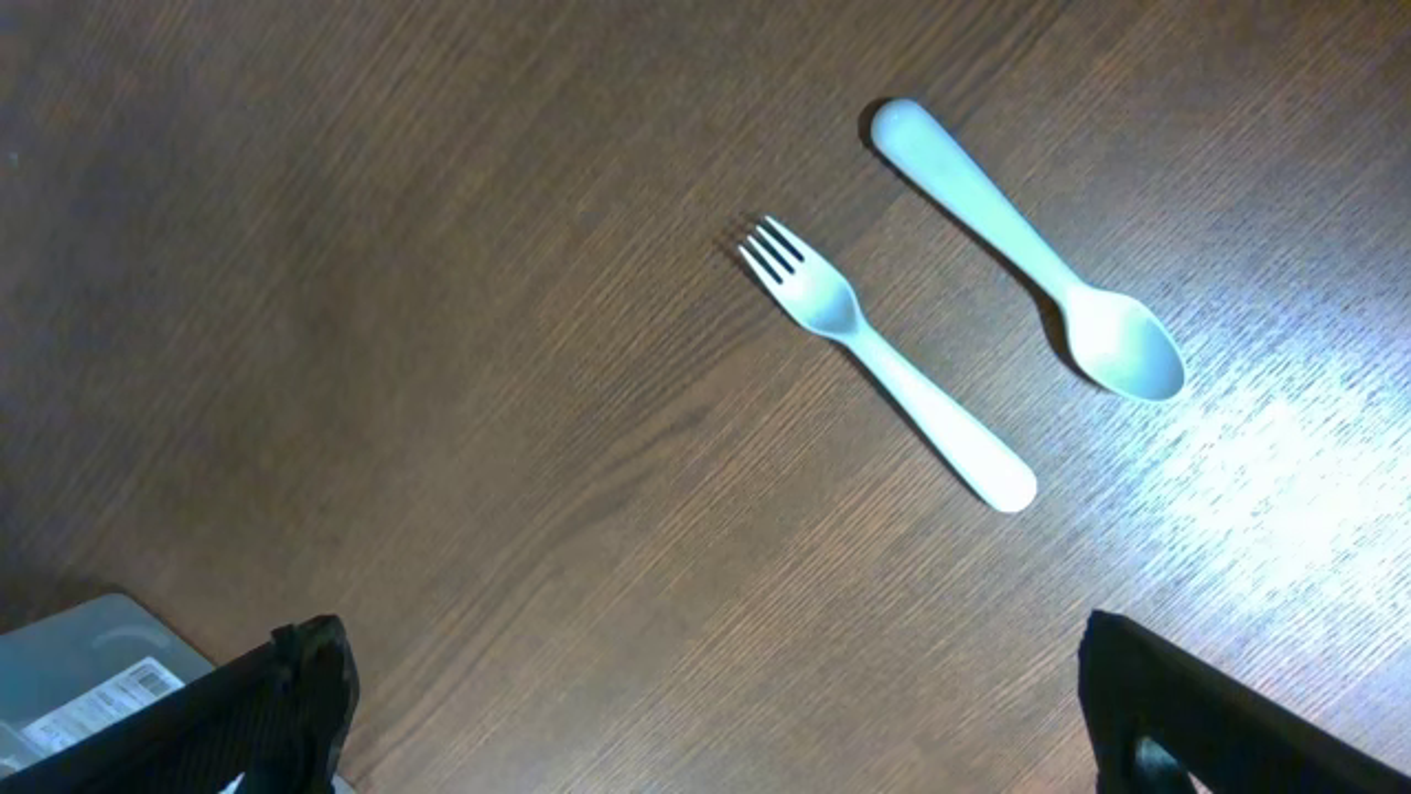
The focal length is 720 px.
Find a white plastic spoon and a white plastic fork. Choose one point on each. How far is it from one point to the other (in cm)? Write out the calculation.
White plastic spoon: pixel (1026, 248), depth ≈ 28.0 cm
White plastic fork: pixel (882, 365), depth ≈ 29.4 cm
Gap in the image plane ≈ 7.0 cm
Depth gap = 29.4 - 28.0 = 1.4 cm
Straight-line distance = √(gap in the image plane² + depth gap²) = √(7.0² + 1.4²) = 7.1 cm
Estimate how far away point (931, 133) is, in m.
0.275
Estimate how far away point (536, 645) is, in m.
0.332
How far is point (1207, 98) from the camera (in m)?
0.274
